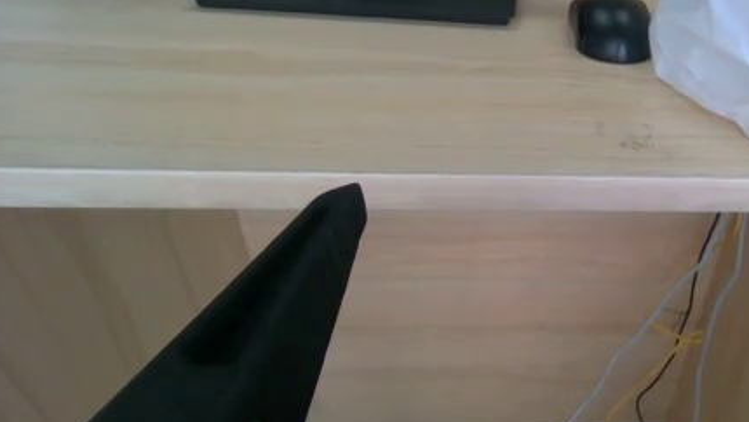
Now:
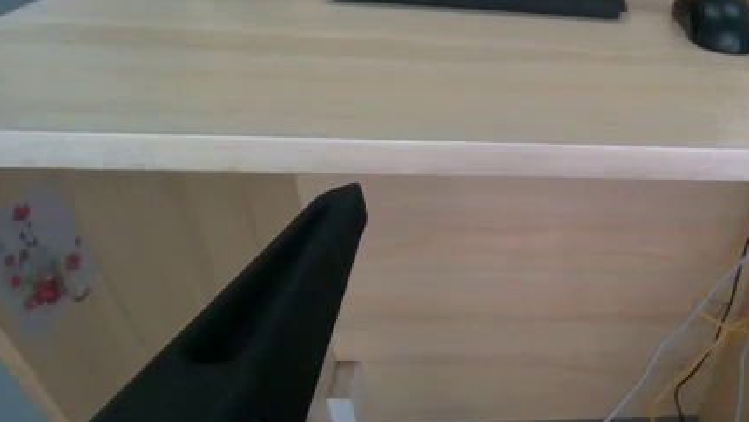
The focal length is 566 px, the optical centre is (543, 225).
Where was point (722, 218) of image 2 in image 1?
[673, 226]
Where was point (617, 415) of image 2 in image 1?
out of view
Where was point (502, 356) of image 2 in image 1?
[455, 366]
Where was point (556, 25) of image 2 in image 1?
[435, 32]
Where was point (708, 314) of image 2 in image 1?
[662, 325]
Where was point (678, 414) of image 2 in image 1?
out of view
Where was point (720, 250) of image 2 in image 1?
[673, 258]
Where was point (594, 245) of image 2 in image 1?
[542, 253]
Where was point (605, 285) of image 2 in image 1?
[556, 294]
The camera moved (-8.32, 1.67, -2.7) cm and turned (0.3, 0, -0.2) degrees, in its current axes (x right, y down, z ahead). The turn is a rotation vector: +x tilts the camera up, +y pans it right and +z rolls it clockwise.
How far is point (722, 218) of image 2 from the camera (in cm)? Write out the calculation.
In image 1: (673, 226)
Lens distortion: small
With the camera's turn undone = (673, 226) rotated by (-0.3, 0, 0.2) degrees = (673, 229)
Disparity in x = 673 − 722 = -49 px
Pixels from centre = 673 − 543 = 130 px
Depth = (focal length × move right − pixels from centre × move ahead) ÷ disparity = (566 × (-8.32) − 130 × (-2.7)) ÷ (-49) = (-4709.12 − (-351)) ÷ (-49) = -4358.12 ÷ (-49) = 88.9 cm
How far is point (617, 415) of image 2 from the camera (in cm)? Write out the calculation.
In image 1: out of view, so can't triangulate
Depth by eye ≈ 116.9 cm
